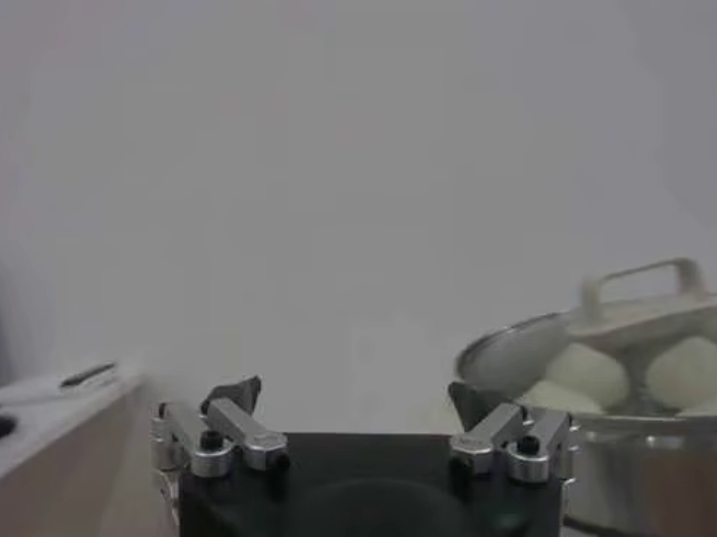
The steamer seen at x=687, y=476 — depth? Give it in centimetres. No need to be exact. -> 27 cm
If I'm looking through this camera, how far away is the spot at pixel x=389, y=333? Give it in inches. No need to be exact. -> 29 in
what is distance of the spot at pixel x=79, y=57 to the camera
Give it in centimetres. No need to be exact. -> 75 cm
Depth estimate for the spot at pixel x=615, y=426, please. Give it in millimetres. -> 276 mm
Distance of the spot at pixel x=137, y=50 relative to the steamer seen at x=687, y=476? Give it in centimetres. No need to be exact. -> 84 cm
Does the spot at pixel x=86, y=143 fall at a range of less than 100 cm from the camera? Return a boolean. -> true
